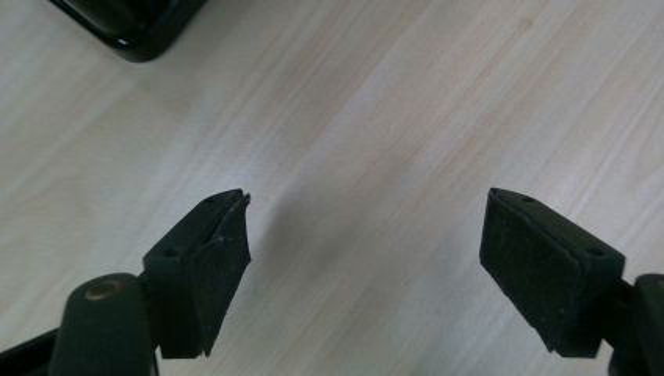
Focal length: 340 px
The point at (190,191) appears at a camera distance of 135 millimeters.
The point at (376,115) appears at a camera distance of 141 millimeters.
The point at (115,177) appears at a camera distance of 132 millimeters.
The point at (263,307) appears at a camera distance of 136 millimeters.
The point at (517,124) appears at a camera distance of 146 millimeters.
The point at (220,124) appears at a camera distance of 136 millimeters.
